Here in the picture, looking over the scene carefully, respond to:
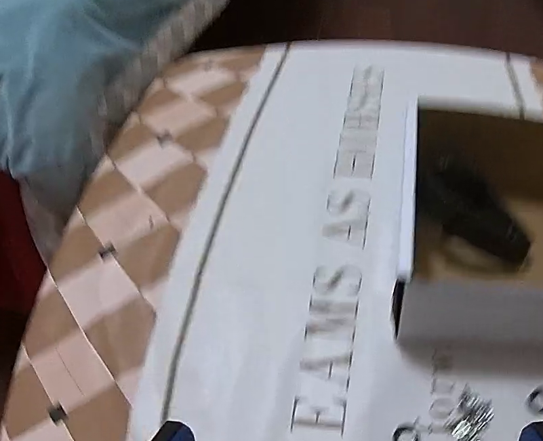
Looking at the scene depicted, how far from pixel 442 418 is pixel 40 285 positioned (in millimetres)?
502

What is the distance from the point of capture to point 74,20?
0.373 metres

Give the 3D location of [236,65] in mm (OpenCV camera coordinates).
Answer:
(-42, -166, 424)

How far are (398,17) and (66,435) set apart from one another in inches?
62.06

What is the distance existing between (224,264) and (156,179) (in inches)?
4.43

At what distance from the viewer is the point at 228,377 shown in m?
0.219

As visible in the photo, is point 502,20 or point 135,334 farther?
point 502,20

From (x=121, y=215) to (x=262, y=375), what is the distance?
0.583ft

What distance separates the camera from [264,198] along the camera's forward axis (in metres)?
0.294

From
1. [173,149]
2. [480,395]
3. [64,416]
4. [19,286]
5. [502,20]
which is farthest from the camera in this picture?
[502,20]

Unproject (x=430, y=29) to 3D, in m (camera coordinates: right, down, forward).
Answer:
(0.516, -0.705, 1.293)

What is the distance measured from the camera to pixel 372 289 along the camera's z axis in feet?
0.765

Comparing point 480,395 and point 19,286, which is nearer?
point 480,395

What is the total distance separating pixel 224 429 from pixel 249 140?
0.222 meters

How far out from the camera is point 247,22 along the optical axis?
152.3 cm

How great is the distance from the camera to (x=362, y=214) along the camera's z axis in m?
0.268

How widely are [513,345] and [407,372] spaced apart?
0.062m

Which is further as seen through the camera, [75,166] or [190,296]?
[75,166]

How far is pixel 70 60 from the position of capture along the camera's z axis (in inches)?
14.40

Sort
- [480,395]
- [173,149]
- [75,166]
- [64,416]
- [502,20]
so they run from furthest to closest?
[502,20], [75,166], [173,149], [64,416], [480,395]

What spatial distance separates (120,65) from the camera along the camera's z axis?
1.493 ft

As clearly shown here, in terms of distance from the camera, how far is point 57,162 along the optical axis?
361 mm

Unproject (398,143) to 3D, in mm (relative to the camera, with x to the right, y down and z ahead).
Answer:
(94, -61, 304)
